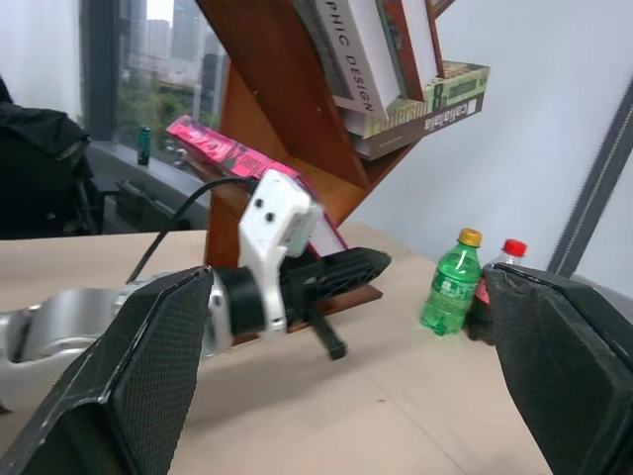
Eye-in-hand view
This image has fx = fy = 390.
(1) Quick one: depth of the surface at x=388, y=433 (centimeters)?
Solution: 37 centimeters
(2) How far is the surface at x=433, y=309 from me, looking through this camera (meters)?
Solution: 0.54 meters
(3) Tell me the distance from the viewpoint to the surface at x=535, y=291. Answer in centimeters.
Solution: 8 centimeters
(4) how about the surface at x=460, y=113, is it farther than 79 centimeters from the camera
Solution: nope
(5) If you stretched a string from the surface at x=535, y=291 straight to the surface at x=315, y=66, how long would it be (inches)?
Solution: 14 inches
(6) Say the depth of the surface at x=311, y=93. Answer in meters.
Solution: 0.42 meters
